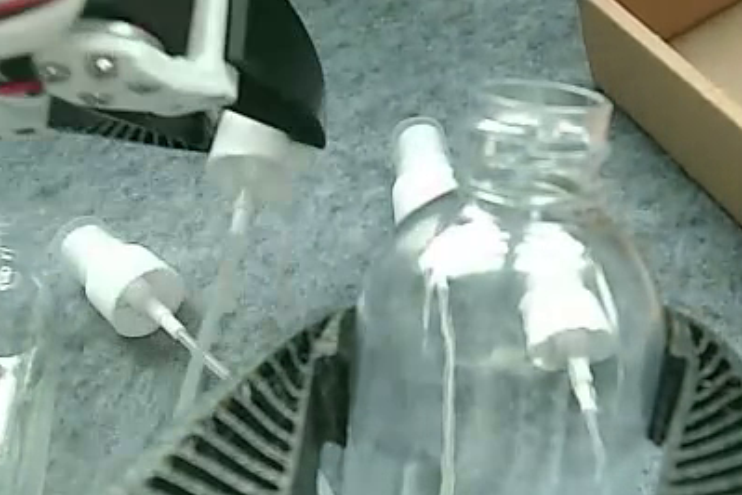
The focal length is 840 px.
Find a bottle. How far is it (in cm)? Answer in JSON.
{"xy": [512, 319], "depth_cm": 10.4}
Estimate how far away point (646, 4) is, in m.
0.26
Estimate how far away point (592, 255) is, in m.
0.11
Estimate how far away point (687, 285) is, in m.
0.22
